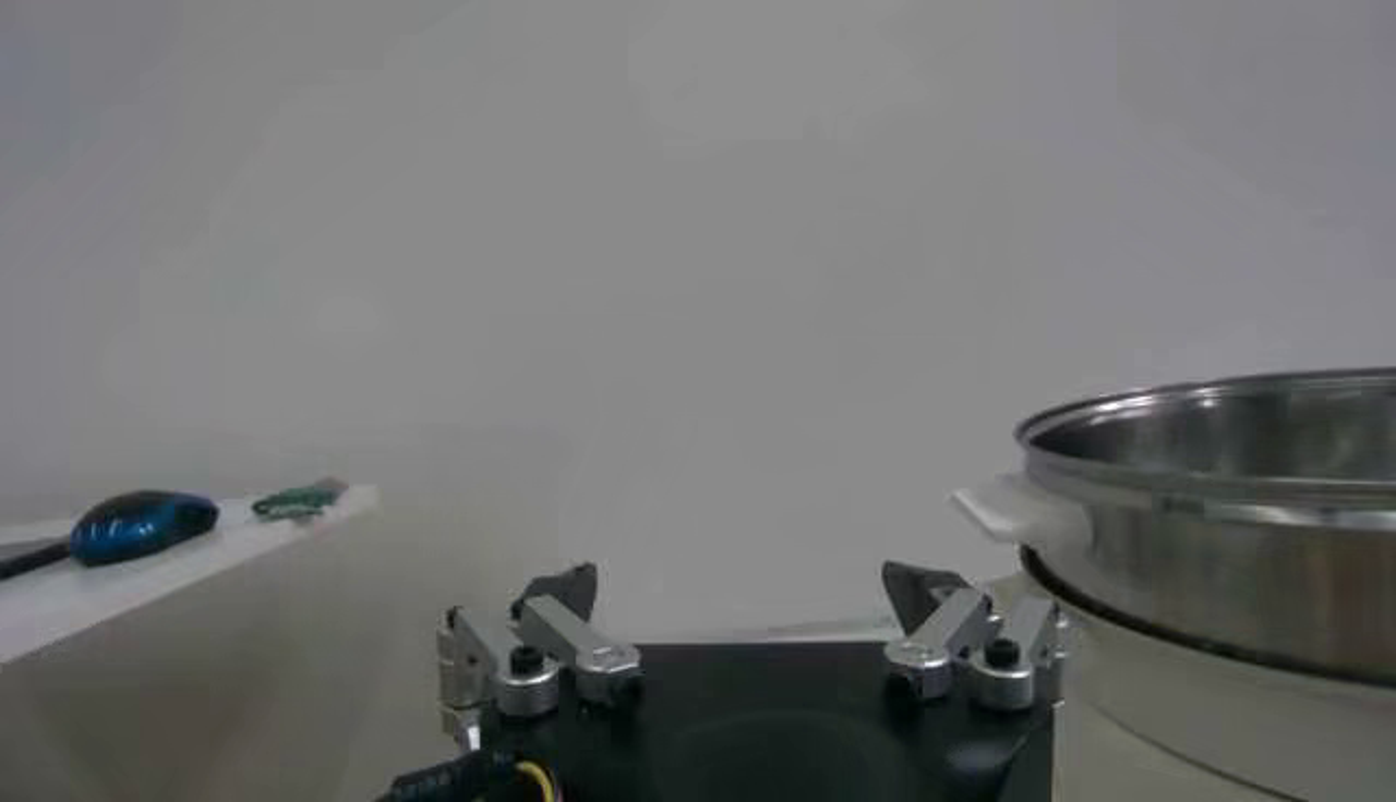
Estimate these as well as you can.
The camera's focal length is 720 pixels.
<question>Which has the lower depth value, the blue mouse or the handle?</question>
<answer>the handle</answer>
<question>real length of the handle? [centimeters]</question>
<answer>7.2 centimeters</answer>
